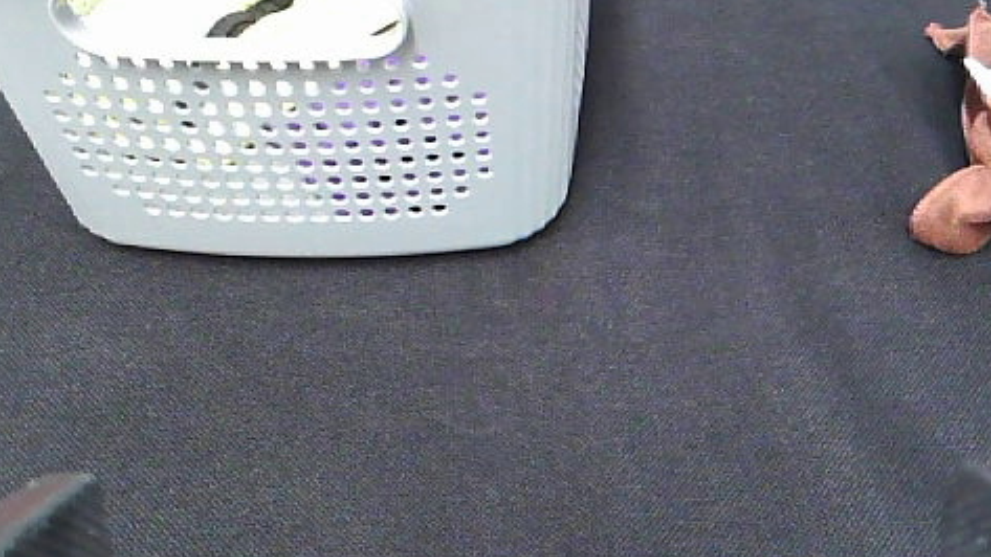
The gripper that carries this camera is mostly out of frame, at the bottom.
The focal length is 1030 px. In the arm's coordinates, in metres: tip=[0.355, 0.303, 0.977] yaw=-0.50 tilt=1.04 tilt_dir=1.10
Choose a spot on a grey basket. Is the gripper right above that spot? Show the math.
Grey basket: at (321, 105)
Where the gripper would land: below the picture
Offset right in the picture ~ -0.077 m
Offset up in the picture ~ 0.230 m
Picture right, in the arm's axes = (cos(yaw), sin(yaw)) = (cos(-0.50), sin(-0.50)) = (0.878, -0.479)
Picture up, in the arm's axes = (-sin(yaw), cos(yaw)) = (0.479, 0.878)
Move = offset right * picture right + offset up * picture up = -0.077 * (0.878, -0.479) + 0.230 * (0.479, 0.878) = (0.043, 0.239) m
Target = tip + move = (0.355, 0.303) + (0.043, 0.239) = (0.398, 0.542) m
Distance to move = sqrt(0.043**2 + 0.239**2) = 0.243 m
Lined up (within 0.02 m)? 0.243 >= 0.02, so no
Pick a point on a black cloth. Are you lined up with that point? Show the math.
Black cloth: at (549, 403)
Where the gripper would land: below the picture
Offset right in the picture ~ 0.005 m
Offset up in the picture ~ 0.160 m
Picture right, in the arm's axes = (cos(yaw), sin(yaw)) = (cos(-0.50), sin(-0.50)) = (0.878, -0.479)
Picture up, in the arm's axes = (-sin(yaw), cos(yaw)) = (0.479, 0.878)
Move = offset right * picture right + offset up * picture up = 0.005 * (0.878, -0.479) + 0.160 * (0.479, 0.878) = (0.081, 0.138) m
Target = tip + move = (0.355, 0.303) + (0.081, 0.138) = (0.436, 0.441) m
Distance to move = sqrt(0.081**2 + 0.138**2) = 0.160 m
Lined up (within 0.02 m)? 0.160 >= 0.02, so no
